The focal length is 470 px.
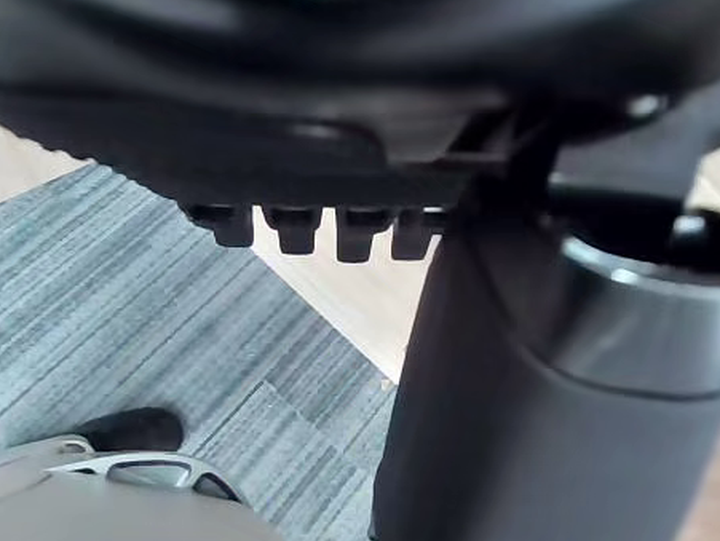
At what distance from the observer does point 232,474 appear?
0.53 m

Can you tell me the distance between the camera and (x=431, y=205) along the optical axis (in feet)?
0.24

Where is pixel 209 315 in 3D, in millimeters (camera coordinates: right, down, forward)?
(-184, 54, 569)

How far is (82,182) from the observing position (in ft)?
1.85

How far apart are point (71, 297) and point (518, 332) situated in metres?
0.59

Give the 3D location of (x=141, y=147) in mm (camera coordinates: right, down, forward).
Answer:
(-24, -14, 53)

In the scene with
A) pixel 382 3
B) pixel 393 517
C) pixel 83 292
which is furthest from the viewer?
pixel 83 292

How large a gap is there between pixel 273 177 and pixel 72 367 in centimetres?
55.0

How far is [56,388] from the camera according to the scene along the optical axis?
49.7 cm

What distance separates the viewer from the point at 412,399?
6.4 cm

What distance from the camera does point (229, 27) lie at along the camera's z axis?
0.04 meters

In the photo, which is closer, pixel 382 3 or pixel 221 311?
pixel 382 3

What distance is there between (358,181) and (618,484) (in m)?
0.05

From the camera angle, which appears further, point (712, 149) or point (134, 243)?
point (134, 243)

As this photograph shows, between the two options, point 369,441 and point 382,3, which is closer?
point 382,3

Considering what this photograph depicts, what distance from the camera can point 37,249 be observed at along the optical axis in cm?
52.7

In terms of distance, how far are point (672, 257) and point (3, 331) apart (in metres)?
0.62

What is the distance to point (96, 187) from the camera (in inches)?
22.36

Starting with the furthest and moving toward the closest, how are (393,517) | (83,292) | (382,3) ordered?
(83,292) > (393,517) > (382,3)

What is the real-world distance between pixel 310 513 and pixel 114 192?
0.45 meters

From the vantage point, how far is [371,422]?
0.59 m

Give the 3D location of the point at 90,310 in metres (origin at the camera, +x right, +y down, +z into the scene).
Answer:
(-0.310, 0.045, 0.529)

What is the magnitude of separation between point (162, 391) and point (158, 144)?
54.2 centimetres
